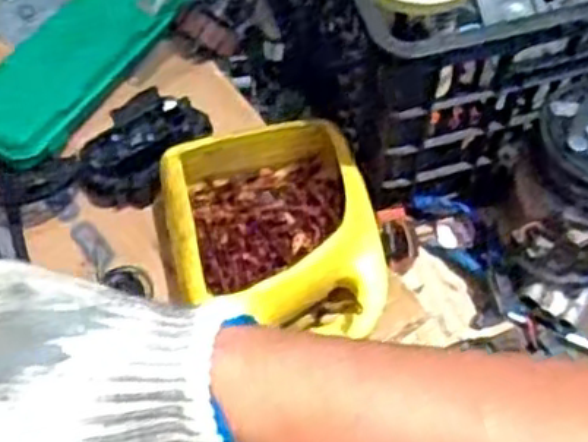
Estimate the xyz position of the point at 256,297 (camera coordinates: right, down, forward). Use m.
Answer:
(-0.031, 0.064, 0.773)

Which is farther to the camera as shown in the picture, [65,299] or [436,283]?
[436,283]

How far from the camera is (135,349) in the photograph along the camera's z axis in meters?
0.280

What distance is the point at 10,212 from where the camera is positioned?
90.6 cm

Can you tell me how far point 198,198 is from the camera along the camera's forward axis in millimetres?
889

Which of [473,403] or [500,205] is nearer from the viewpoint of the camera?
[473,403]

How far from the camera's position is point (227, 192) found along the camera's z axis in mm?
892

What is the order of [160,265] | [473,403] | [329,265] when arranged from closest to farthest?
[473,403] → [329,265] → [160,265]

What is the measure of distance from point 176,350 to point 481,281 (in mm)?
623

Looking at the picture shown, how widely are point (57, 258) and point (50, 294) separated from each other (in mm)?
627

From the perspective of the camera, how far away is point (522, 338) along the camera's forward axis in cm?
84.4

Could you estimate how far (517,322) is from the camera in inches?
33.67

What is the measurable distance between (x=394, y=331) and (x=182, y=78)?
352 millimetres

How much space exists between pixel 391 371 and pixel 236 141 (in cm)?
62.5

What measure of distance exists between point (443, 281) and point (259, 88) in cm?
28.4

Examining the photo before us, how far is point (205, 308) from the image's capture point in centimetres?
29.7

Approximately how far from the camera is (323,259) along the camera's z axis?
799mm

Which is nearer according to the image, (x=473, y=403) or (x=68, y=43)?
(x=473, y=403)

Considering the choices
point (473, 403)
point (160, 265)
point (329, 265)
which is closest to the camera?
point (473, 403)

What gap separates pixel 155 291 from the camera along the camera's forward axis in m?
0.876

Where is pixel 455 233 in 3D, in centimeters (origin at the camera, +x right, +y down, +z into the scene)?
(16.2, 1.2, 92.0)

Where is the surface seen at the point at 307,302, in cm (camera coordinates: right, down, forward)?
(1.2, 7.0, 79.7)

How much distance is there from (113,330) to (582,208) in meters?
0.553
